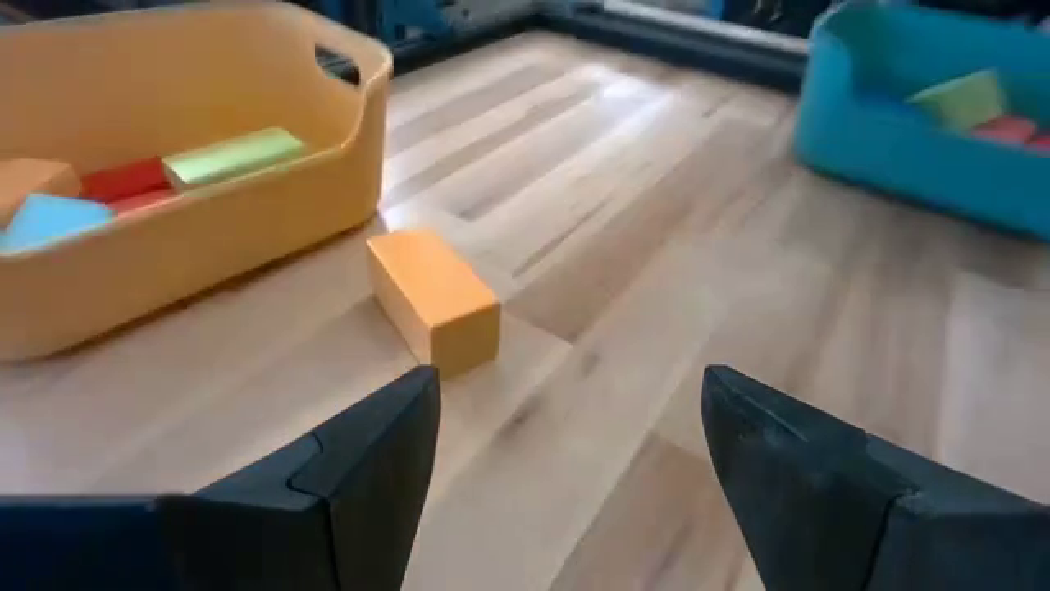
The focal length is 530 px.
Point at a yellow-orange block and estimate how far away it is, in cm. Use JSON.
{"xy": [438, 302], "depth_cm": 19.3}
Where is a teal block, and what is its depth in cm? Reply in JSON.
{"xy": [53, 219], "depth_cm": 20.9}
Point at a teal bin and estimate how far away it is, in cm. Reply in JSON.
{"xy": [888, 50], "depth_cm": 39.0}
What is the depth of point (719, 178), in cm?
34.2
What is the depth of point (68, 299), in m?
0.188
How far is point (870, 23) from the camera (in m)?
0.377
